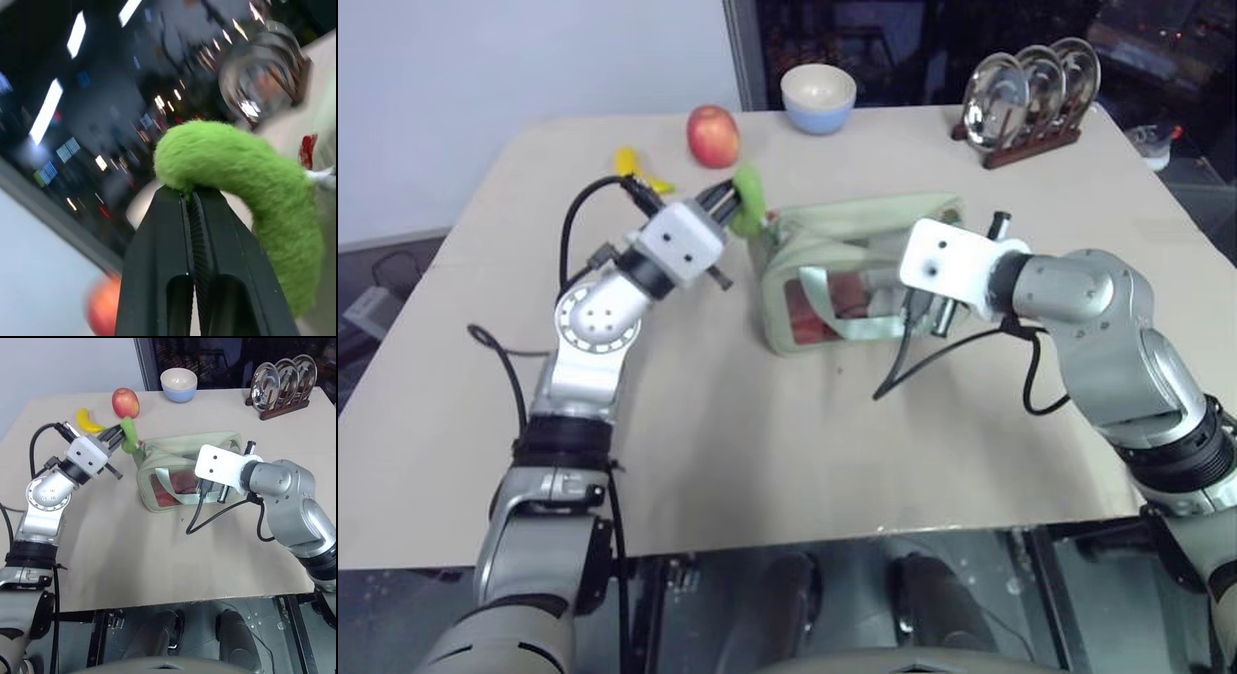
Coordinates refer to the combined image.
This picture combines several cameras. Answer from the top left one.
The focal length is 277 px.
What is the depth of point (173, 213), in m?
0.07
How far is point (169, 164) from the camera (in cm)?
8.4
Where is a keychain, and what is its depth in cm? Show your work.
Pixel: (268, 182)
Edge pixels: (182, 124), (320, 265)
Apparent size = √((320 − 182)² + (265 − 124)²) = 197 px
Actual size ≈ 6.3 cm
Depth = focal length × actual size / apparent size = 277 × 6.3 / 197 = 8.9 cm
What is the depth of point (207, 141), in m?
0.08
